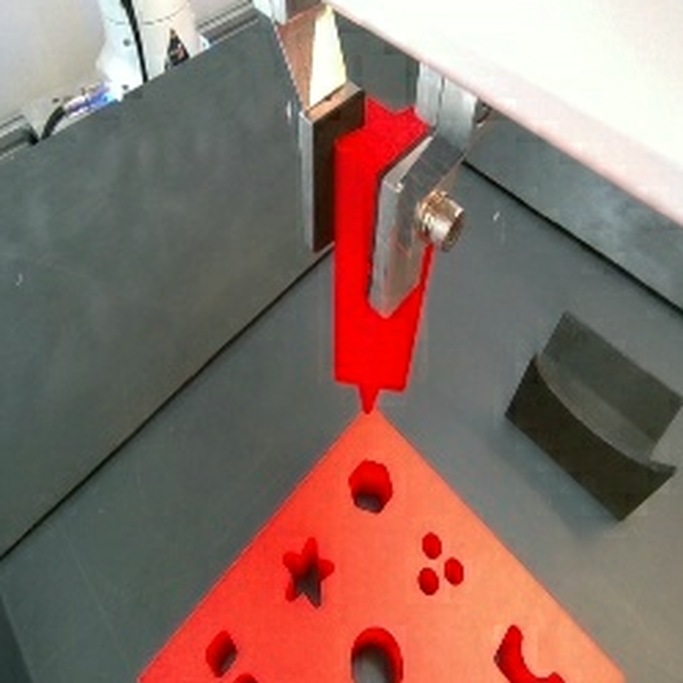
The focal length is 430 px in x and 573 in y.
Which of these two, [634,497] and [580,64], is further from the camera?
[634,497]

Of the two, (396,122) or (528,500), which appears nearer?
(396,122)

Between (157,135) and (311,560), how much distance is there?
0.33m

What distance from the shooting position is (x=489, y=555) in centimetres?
32.1

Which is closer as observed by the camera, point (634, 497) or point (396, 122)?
point (396, 122)

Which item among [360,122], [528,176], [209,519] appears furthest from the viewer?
[528,176]

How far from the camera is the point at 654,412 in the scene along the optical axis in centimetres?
41.7

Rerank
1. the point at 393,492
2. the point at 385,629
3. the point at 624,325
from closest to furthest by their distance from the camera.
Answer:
the point at 385,629
the point at 393,492
the point at 624,325

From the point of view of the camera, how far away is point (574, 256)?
1.781ft

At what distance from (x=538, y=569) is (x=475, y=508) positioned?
6.1cm

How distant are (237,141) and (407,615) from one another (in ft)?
1.23

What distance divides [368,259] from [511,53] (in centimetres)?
8.7

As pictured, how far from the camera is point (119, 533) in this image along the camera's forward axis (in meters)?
0.37

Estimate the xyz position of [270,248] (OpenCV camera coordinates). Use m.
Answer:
(-0.081, -0.079, 0.485)

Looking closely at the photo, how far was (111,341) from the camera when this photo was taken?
392 millimetres

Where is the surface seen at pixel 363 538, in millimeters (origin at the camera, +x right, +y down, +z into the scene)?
(17, 113, 326)

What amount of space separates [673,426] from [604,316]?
0.11 m

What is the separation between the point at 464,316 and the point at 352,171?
0.38 metres

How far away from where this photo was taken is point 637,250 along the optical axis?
0.52 m

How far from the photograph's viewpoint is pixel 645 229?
517 mm

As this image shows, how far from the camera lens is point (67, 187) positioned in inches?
14.26

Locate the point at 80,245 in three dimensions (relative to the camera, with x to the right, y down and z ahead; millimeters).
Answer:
(-230, -64, 371)

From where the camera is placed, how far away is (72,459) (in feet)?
1.24
